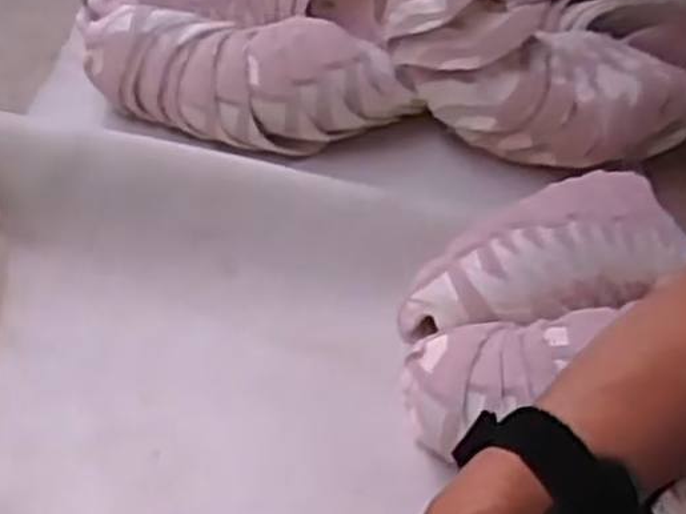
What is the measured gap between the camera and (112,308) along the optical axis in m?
1.01

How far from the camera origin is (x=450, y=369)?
0.85m

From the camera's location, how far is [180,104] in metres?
1.21

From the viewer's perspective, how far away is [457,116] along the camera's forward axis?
123.0 centimetres

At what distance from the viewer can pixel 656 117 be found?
1254mm

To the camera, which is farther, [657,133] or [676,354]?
[657,133]

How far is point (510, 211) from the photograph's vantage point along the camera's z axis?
983mm

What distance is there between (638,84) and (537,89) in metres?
0.16

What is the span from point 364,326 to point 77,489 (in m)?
0.33

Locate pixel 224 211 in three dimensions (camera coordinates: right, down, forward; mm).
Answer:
(-129, -49, 1075)

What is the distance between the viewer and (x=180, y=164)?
107.8cm

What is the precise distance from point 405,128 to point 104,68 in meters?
0.39

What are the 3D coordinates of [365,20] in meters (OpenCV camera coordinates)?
(0.030, -0.312, 1.330)

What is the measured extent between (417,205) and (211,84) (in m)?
0.30

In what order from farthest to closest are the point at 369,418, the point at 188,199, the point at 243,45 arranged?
the point at 243,45 → the point at 188,199 → the point at 369,418

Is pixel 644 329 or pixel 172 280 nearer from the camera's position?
pixel 644 329

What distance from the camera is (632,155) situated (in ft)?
4.16

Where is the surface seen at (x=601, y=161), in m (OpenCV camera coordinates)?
(0.322, -0.118, 1.248)

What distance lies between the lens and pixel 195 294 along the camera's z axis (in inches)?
40.91

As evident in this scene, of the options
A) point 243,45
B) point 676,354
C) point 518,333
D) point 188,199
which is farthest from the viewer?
point 243,45

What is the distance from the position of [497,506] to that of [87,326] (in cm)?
75.5

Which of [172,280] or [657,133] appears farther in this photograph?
[657,133]

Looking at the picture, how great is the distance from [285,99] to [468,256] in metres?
0.36
